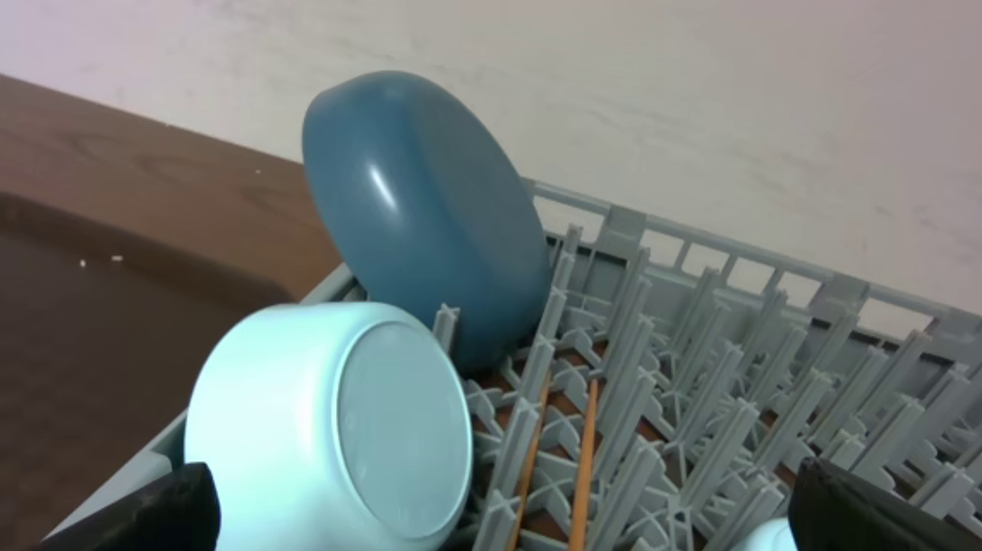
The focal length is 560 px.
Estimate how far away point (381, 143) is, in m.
0.285
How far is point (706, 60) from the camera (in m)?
0.517
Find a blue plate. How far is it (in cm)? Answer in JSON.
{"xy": [423, 203], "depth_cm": 28.5}
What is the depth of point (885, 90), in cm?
50.2
